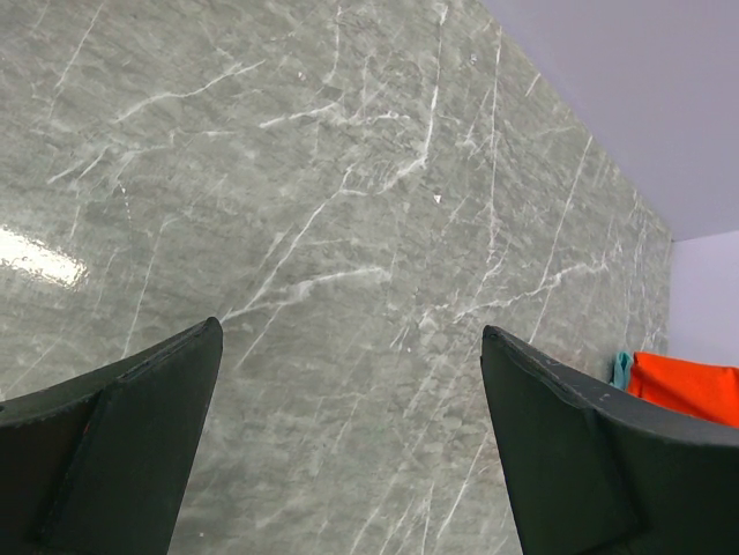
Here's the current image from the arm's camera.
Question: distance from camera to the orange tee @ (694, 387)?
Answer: 22.8 in

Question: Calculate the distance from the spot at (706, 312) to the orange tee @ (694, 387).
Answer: 11.9 in

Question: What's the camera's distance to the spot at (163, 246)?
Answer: 11.7 in

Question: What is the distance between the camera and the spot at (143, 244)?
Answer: 11.4 in

